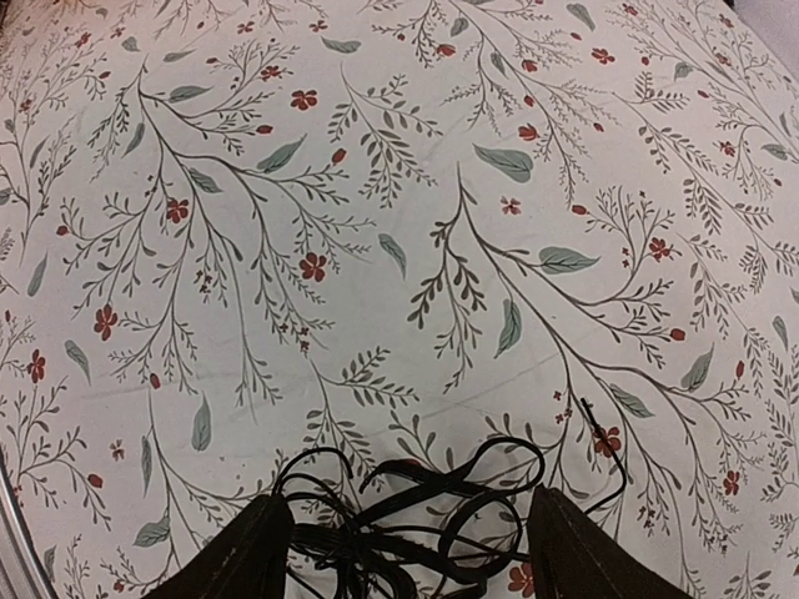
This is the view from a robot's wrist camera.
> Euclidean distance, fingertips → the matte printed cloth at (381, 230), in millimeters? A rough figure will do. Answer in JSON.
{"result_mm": 140}
